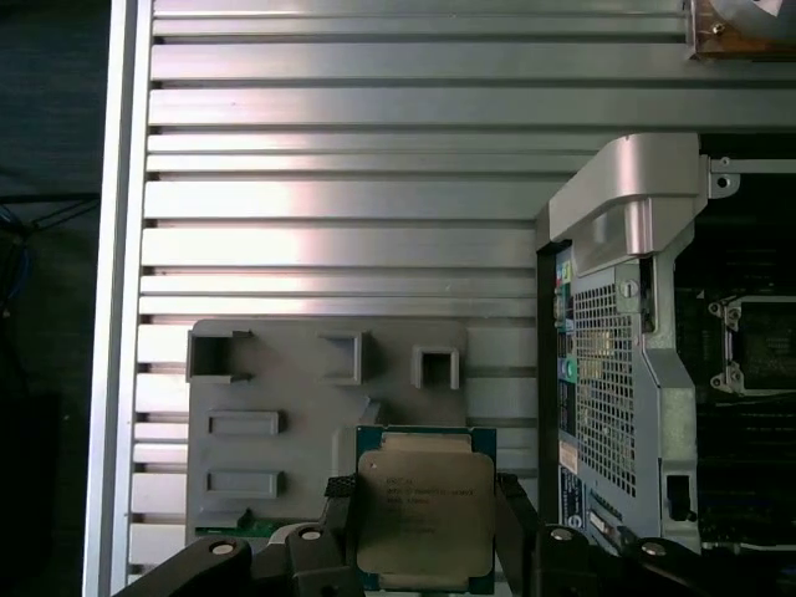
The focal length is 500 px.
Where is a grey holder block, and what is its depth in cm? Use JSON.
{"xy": [435, 363], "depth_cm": 37.6}
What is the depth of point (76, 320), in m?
1.258
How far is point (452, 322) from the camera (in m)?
0.391
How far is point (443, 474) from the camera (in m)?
0.153
